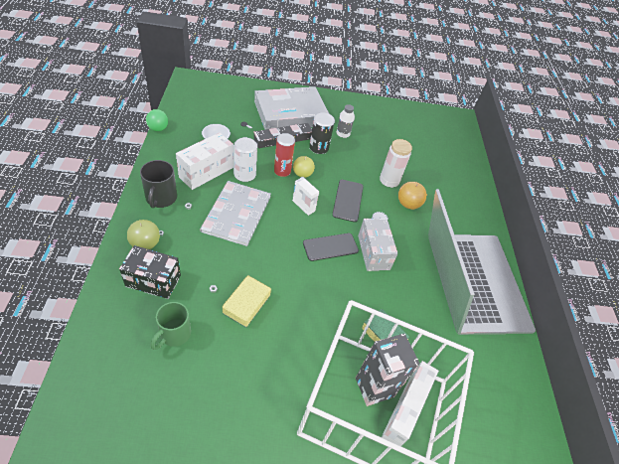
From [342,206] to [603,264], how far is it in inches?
62.45

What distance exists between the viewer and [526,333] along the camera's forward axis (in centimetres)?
120.2

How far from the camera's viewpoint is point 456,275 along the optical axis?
1115 mm

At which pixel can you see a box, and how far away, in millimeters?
(150, 271), 1089 millimeters

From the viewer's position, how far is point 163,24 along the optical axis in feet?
7.06

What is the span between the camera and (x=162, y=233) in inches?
49.14

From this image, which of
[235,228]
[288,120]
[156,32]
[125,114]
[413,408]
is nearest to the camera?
[413,408]

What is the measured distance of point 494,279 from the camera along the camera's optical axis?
4.227ft

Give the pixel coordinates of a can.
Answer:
(321,133)

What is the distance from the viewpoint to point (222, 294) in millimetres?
1165

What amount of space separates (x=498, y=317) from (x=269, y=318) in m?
0.59

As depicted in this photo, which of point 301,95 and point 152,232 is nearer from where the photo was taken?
point 152,232

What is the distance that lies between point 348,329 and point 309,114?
77.9 centimetres

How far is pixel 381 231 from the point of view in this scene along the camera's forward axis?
126.0 cm

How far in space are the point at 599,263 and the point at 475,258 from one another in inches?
51.48

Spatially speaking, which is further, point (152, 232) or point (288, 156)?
point (288, 156)

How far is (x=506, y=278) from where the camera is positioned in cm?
129.6

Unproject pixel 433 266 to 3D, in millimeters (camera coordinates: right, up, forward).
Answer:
(347, -97, 1305)

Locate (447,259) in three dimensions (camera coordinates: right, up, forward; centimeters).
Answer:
(34.9, -7.0, 118.0)
